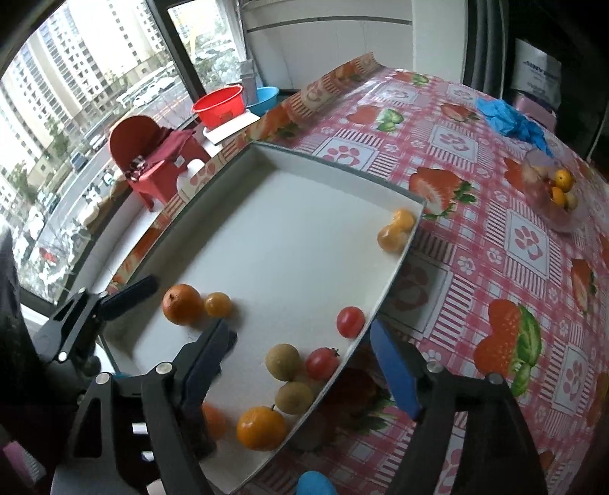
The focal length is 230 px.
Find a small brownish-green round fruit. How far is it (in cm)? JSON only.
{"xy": [295, 397], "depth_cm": 14.1}
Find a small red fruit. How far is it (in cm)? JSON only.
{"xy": [349, 320], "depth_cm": 16.4}
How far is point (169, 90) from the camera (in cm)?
153.3
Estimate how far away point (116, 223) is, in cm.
111.6
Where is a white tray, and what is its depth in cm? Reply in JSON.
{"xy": [280, 232], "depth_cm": 23.0}
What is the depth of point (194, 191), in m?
0.259
